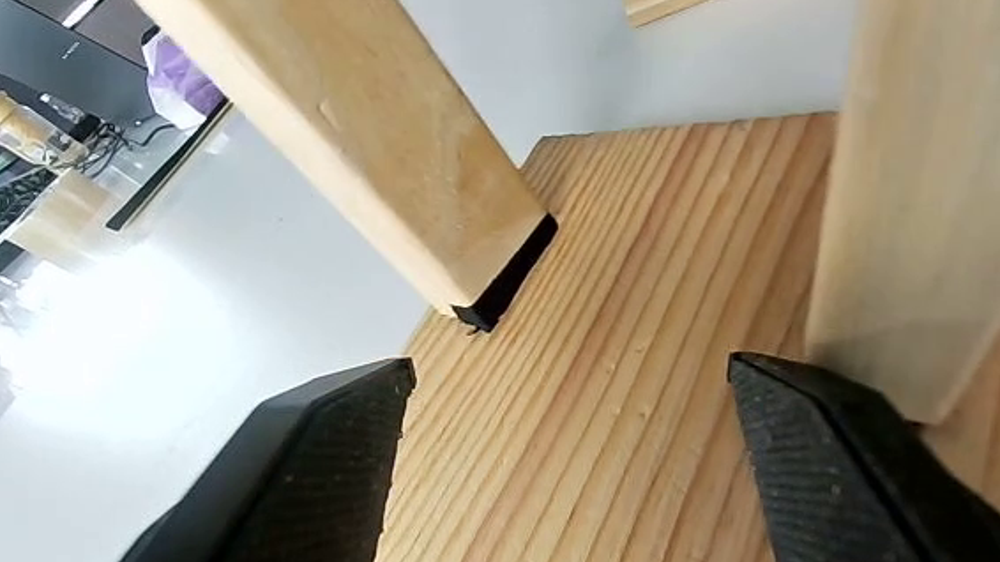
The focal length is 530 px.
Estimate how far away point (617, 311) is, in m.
0.144
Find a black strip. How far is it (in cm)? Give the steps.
Pixel: (499, 292)
Endpoints: (468, 322), (552, 239)
Size in pixels = √((552 - 468)² + (322 - 239)²) = 118 px
Real size ≈ 4.0 cm
Depth = focal length × real size / size in pixels = 530 × 4.0 / 118 = 18.0 cm
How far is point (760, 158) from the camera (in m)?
0.147
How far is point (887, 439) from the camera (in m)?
0.062
